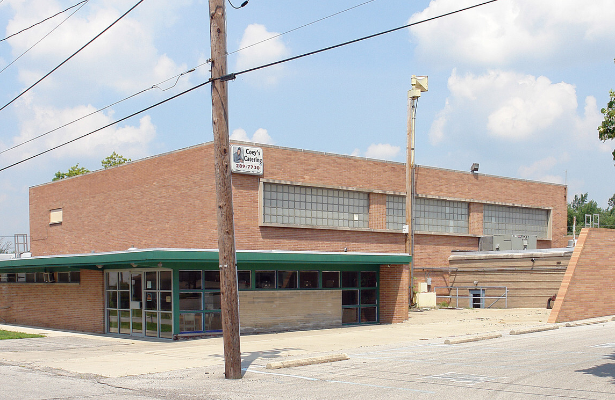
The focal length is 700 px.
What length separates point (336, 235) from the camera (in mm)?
33492

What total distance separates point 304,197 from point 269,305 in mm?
7852

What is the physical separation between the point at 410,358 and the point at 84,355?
8.95 metres

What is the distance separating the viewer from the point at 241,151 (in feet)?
98.5

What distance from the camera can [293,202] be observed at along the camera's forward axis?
3198cm

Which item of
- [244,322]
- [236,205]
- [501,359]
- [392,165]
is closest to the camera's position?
[501,359]

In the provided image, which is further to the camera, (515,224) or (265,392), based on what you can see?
(515,224)

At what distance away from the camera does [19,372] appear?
51.8 feet

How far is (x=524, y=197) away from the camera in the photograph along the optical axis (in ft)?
140

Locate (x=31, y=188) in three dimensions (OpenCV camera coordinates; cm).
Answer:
(-1643, -62, 4278)

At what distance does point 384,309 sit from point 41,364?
15.9 meters

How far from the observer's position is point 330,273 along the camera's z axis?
28.1 metres

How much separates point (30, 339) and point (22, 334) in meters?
1.65

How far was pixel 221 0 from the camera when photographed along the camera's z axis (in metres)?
15.2

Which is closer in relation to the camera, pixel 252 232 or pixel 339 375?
pixel 339 375

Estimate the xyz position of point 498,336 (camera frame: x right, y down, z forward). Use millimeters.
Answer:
(6203, 4449, 22102)

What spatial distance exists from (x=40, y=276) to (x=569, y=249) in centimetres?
2537

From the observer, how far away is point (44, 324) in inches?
1242

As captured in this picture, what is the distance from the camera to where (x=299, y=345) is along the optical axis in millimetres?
20769

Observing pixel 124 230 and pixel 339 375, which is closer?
pixel 339 375

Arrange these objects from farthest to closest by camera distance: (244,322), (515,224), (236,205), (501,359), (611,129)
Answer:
(515,224) → (236,205) → (244,322) → (501,359) → (611,129)

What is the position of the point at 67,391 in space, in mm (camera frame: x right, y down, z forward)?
(-4329, 3471, 12702)

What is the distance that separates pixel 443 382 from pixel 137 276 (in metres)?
15.4
